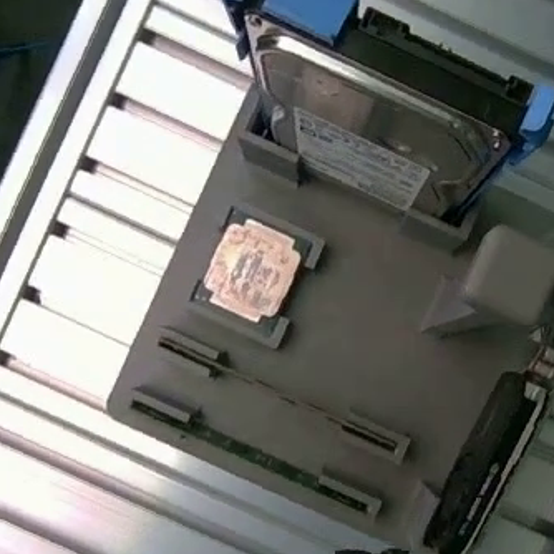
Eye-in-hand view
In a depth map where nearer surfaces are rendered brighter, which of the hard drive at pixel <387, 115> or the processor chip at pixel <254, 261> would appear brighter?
the hard drive
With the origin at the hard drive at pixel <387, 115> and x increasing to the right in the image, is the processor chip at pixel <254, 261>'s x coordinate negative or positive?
negative
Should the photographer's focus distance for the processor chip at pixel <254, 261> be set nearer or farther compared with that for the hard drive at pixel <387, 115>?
farther
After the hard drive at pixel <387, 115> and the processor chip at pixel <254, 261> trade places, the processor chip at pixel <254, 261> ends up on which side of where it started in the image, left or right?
right
